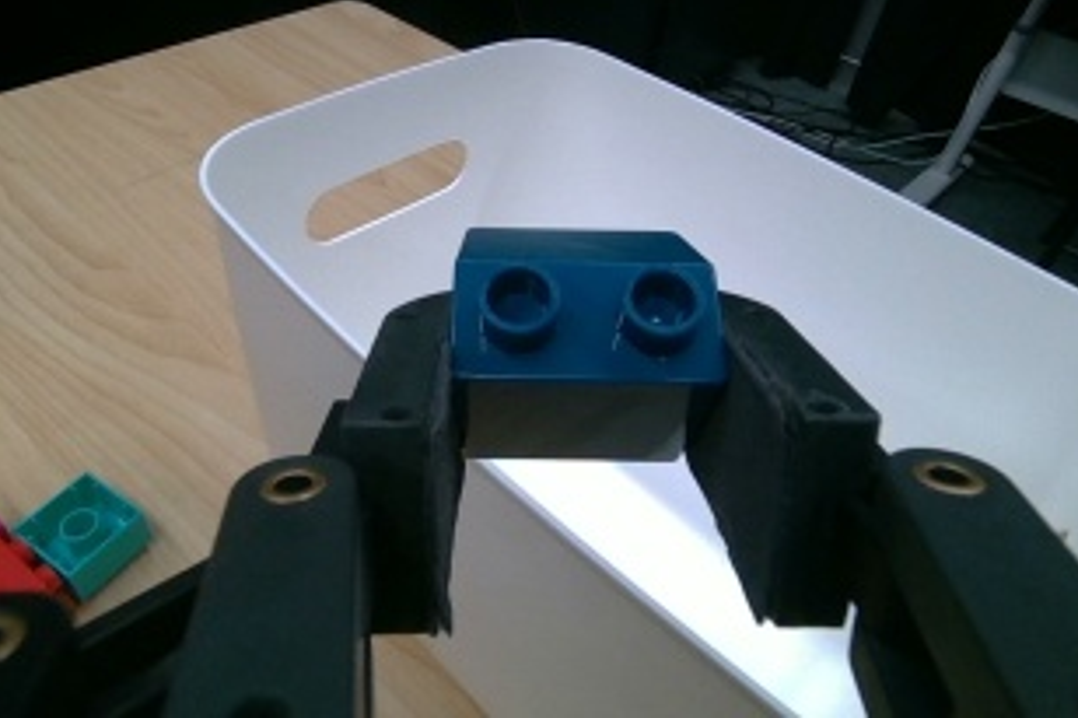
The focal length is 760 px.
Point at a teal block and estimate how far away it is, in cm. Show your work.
Location: (85, 534)
Endpoints: (53, 498), (120, 565)
Span in the image = sqrt((120 - 53)**2 + (565 - 498)**2) = 95 px
True span ~ 3.6 cm
Depth = focal length * true span / span in the image = 760 * 3.6 / 95 = 28.8 cm
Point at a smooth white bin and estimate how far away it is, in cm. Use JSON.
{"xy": [1006, 373], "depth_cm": 25.2}
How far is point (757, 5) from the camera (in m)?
2.028
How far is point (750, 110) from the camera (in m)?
2.113
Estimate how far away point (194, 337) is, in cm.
37.5
